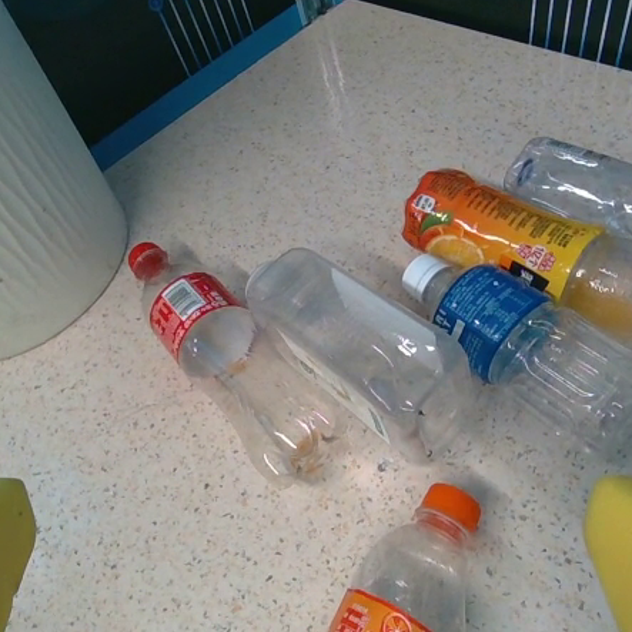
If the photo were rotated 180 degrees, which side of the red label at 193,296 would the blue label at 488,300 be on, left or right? Left.
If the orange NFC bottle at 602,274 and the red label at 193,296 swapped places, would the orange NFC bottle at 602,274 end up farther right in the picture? No.
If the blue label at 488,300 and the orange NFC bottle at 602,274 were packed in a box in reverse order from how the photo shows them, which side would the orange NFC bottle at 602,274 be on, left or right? Left.
